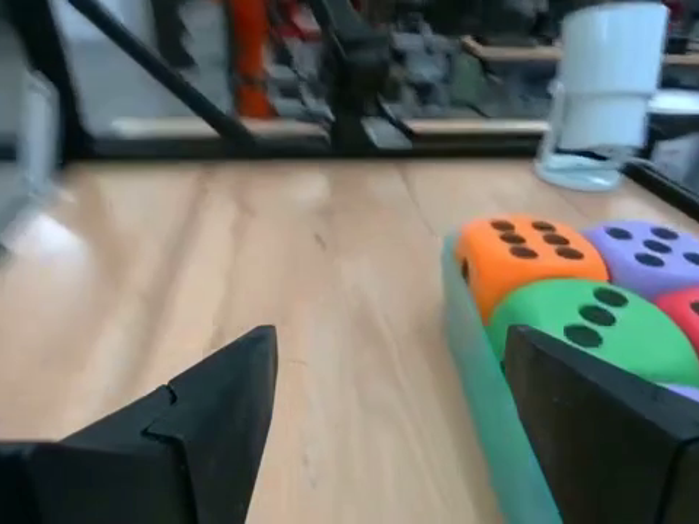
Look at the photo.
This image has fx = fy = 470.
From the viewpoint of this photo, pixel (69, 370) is 0.310 m away.
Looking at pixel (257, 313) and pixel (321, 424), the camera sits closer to pixel (321, 424).
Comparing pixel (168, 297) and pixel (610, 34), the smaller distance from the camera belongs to pixel (168, 297).
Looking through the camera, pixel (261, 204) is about 0.531 m away.
